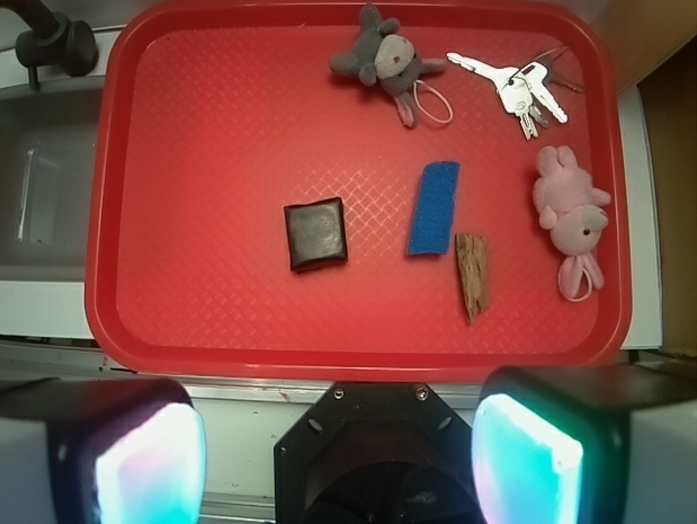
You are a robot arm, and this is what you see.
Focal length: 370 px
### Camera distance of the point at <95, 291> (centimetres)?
25.6 cm

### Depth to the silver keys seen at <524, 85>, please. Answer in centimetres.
29.1 cm

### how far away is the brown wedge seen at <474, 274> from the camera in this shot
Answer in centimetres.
26.3 cm

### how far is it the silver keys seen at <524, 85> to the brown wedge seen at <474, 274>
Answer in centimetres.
15.8 cm

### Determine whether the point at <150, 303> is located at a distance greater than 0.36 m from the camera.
Nope

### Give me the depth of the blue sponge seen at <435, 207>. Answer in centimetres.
27.1 cm

